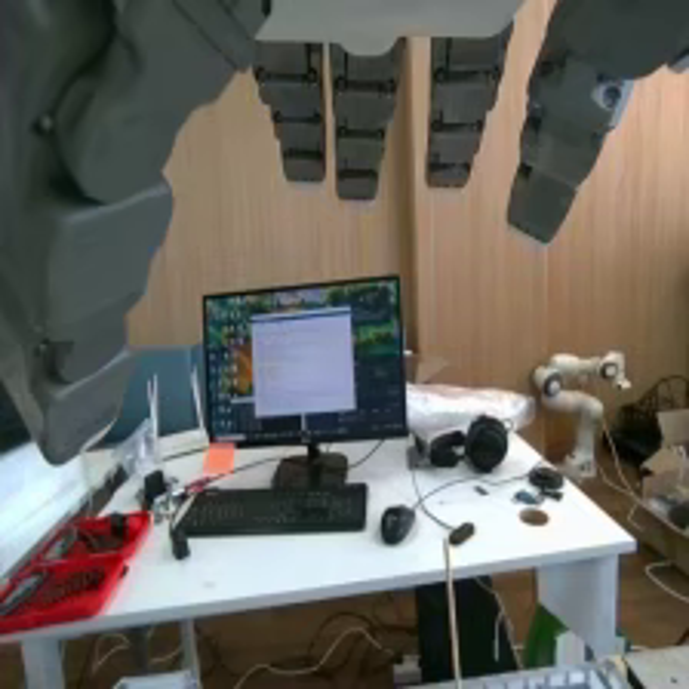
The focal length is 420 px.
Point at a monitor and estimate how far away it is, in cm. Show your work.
Position in the image: (312, 367)
Edge pixels: (209, 388), (405, 378)
Apparent size = sqrt((405 - 209)**2 + (388 - 378)**2) = 196 px
Physical size ~ 53.7 cm
Distance = focal length * physical size / apparent size = 420 * 53.7 / 196 = 115.1 cm
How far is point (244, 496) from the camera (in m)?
1.06
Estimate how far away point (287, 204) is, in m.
2.74
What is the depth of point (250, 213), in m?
2.73
